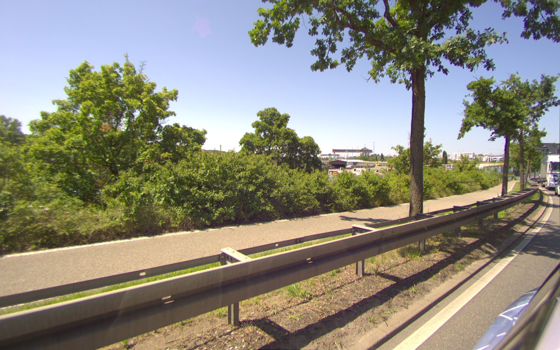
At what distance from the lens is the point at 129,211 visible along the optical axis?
17.7ft

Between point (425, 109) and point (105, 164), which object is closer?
point (425, 109)

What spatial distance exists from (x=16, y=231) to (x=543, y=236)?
10752mm

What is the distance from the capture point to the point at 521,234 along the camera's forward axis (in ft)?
22.8

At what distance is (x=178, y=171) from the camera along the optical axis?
628 cm

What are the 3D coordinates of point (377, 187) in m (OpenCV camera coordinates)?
(3.89, 0.59, 11.12)

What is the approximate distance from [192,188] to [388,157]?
21145 millimetres

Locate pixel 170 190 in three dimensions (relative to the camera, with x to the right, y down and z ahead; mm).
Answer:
(-2288, 395, 6250)

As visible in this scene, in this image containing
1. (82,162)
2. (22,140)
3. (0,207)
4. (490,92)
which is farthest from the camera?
(490,92)

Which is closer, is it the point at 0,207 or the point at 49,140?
the point at 0,207

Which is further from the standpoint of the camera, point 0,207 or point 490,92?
point 490,92

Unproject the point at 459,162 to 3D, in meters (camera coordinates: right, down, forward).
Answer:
(25.64, -1.26, 40.60)

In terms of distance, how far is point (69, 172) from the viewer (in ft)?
24.0

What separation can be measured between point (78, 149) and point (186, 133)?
112 inches

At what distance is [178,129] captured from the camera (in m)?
8.35

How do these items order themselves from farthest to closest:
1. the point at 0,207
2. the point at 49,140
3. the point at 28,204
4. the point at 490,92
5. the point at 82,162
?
the point at 490,92
the point at 82,162
the point at 49,140
the point at 0,207
the point at 28,204

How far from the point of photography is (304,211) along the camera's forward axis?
836cm

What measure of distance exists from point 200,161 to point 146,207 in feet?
5.18

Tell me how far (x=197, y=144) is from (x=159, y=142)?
45.3 inches

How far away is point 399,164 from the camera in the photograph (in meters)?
23.6

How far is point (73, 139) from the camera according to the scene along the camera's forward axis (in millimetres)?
6828

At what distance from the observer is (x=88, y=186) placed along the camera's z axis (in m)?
6.55

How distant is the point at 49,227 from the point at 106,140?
13.5ft
